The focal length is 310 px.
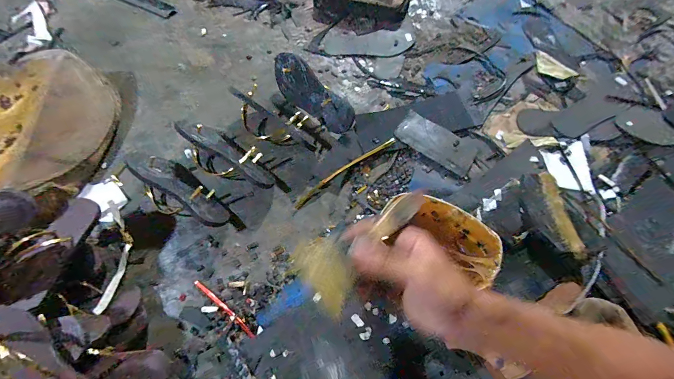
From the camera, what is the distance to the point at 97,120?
0.688 m

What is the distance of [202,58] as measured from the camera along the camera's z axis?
794 millimetres

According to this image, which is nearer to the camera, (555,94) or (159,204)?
(159,204)

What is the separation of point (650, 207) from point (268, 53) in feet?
2.939

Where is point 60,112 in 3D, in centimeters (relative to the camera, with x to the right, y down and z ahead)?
(-58.2, -16.3, 65.5)

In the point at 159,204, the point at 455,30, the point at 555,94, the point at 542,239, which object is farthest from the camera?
the point at 455,30

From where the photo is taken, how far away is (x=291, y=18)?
86.5cm

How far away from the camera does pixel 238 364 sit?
52.7 cm

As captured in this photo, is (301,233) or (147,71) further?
(147,71)

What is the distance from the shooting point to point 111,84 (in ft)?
2.355

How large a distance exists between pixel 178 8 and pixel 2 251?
724 mm

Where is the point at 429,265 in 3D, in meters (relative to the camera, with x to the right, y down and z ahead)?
(0.086, 0.070, 0.287)

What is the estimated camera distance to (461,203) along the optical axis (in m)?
0.612

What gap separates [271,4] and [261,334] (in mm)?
854

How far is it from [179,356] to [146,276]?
0.165 meters

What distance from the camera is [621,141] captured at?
66.2 centimetres

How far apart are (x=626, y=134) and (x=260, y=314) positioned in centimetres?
85.2

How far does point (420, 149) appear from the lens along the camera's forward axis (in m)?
0.675

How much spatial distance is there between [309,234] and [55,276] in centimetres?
43.2

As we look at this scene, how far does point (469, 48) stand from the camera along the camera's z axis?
0.783 metres

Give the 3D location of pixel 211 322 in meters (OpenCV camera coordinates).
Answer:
(-0.231, 0.244, 0.573)

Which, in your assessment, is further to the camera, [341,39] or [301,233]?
[341,39]

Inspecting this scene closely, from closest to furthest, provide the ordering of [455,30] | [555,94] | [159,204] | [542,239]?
[542,239]
[159,204]
[555,94]
[455,30]
